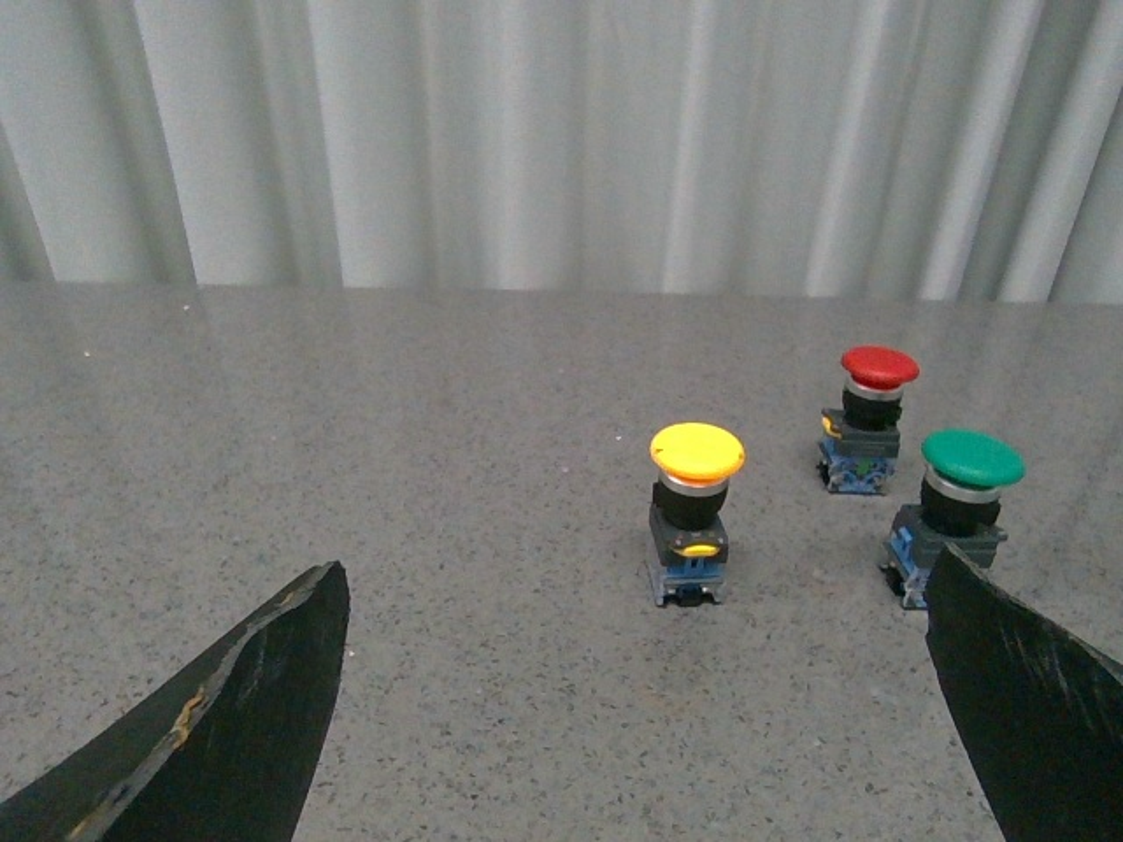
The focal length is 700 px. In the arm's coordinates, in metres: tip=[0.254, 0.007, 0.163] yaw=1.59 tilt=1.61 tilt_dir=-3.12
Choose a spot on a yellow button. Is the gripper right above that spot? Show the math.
Yellow button: pixel (693, 516)
Spot straight below the gripper: below the picture
Gap right in the picture ~ 0.048 m
Gap up in the picture ~ 0.161 m
Picture right, in the arm's axes = (cos(yaw), sin(yaw)) = (cos(1.59), sin(1.59)) = (-0.019, 1.000)
Picture up, in the arm's axes = (-sin(yaw), cos(yaw)) = (-1.000, -0.019)
Move = gap right * picture right + gap up * picture up = 0.048 * (-0.019, 1.000) + 0.161 * (-1.000, -0.019) = (-0.162, 0.045) m
Goal = tip + move = (0.254, 0.007) + (-0.162, 0.045) = (0.092, 0.052) m
Distance to move = sqrt((-0.162)**2 + 0.045**2) = 0.168 m
Lined up (within 0.02 m)? 0.168 >= 0.02, so no
